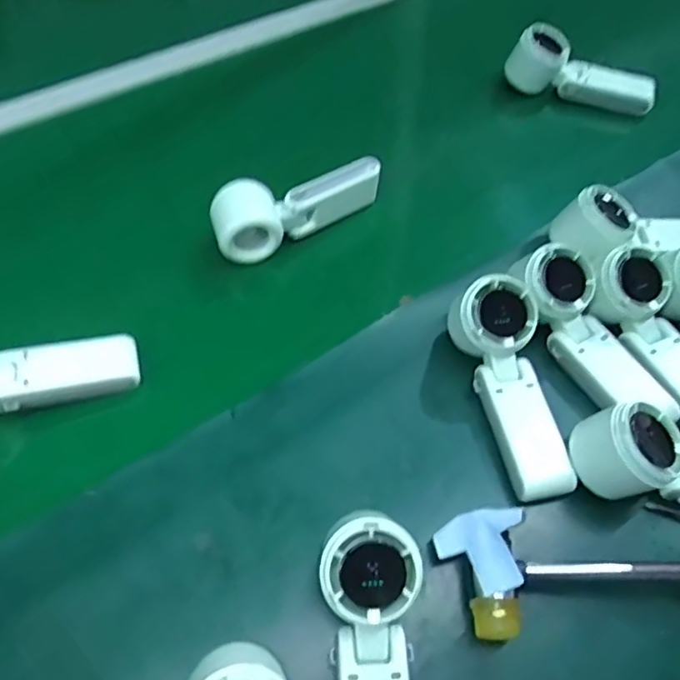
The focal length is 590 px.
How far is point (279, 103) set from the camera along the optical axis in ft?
3.782

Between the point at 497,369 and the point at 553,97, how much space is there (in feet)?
1.375

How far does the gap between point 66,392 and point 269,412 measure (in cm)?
15.3

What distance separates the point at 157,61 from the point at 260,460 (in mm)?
890

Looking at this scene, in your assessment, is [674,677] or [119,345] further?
[119,345]

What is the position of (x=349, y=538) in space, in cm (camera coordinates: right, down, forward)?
(0.6, 11.5, 34.1)

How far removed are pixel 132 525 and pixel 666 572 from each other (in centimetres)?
34.5

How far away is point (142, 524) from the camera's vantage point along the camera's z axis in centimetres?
39.6

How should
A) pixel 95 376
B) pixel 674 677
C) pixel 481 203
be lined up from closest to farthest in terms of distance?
pixel 674 677 < pixel 95 376 < pixel 481 203

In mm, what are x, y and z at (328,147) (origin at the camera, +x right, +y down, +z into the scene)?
(-23, -387, 1183)

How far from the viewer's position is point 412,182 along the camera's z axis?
1.138 m

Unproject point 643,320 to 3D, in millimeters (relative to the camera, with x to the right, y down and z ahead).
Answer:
(240, -15, 463)

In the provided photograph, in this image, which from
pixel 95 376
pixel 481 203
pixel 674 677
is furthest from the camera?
pixel 481 203

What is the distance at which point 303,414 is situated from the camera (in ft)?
1.466

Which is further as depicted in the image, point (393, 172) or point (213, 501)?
point (393, 172)

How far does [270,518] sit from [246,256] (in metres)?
0.240

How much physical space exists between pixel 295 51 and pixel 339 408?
32.28 inches

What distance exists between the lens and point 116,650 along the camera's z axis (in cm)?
35.2

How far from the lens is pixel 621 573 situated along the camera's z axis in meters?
0.366

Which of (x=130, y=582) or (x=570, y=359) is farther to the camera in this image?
(x=570, y=359)

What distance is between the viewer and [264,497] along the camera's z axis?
40.9 centimetres

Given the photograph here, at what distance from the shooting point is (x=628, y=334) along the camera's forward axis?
0.467 meters

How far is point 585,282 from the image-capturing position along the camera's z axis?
46.5 cm
